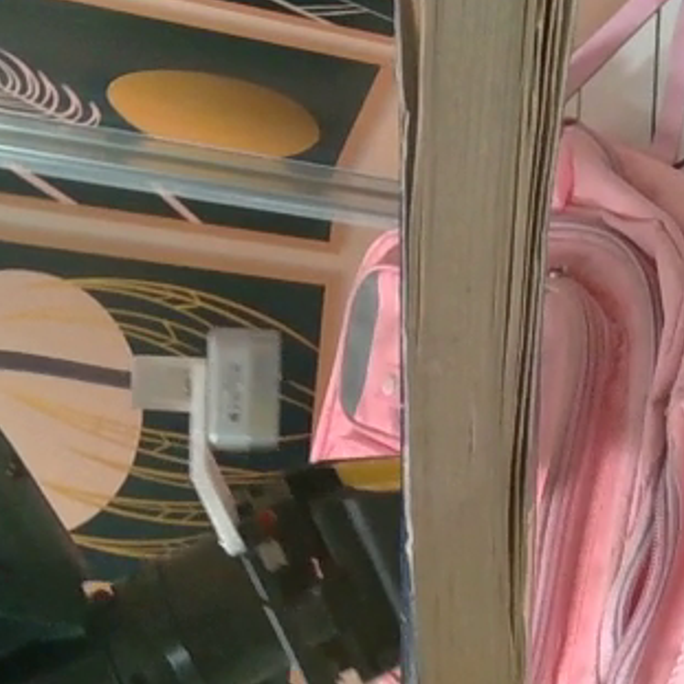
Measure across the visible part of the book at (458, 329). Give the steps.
Physical span: about 1.2 cm
Endpoints: (405, 325), (538, 336)
Span in pixels = sqrt((538 - 405)^2 + (336 - 325)^2) = 133 px
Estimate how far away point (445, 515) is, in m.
0.076
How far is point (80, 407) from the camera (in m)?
0.809
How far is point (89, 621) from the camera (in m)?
0.294
